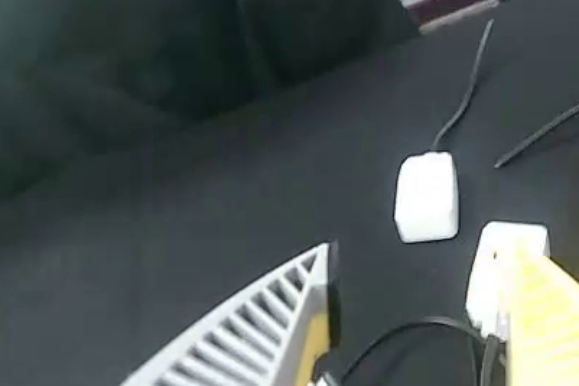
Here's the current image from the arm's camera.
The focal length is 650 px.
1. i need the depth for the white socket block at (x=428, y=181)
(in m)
0.343 m
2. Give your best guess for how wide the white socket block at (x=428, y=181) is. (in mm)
32 mm
